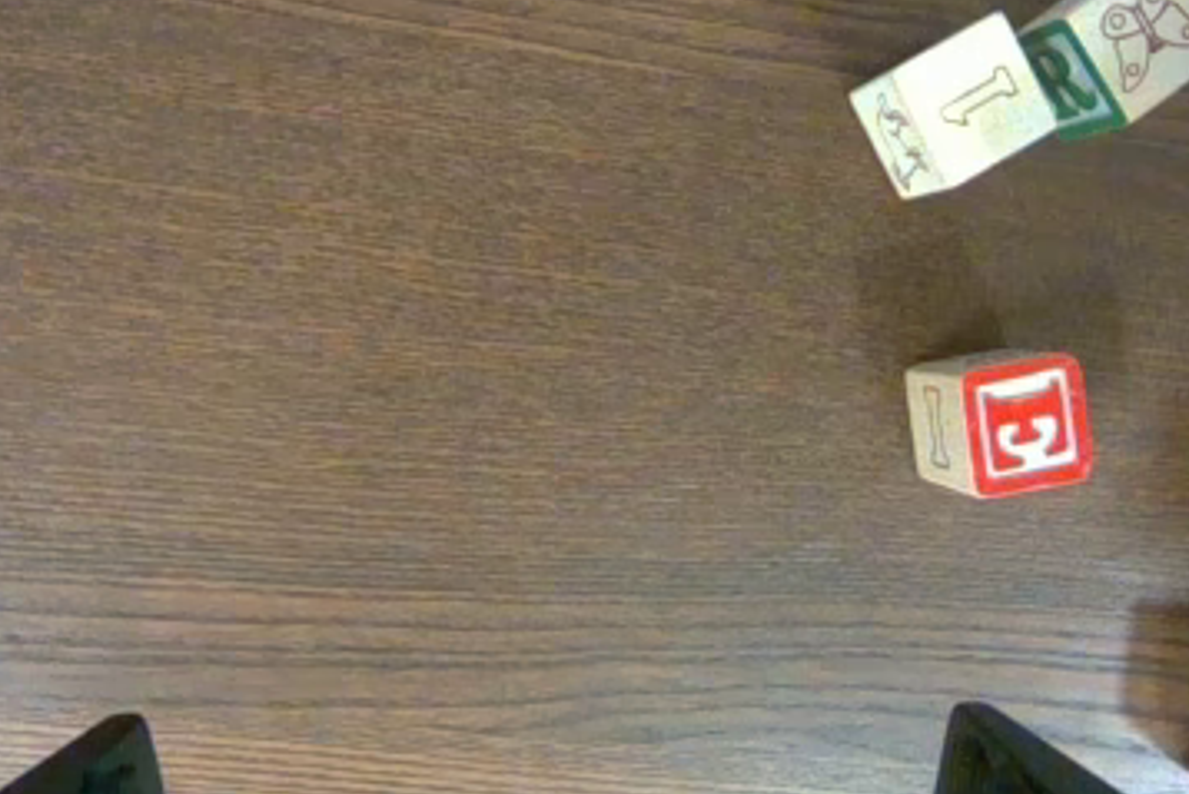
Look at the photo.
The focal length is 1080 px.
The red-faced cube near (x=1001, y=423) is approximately 41 mm in width.
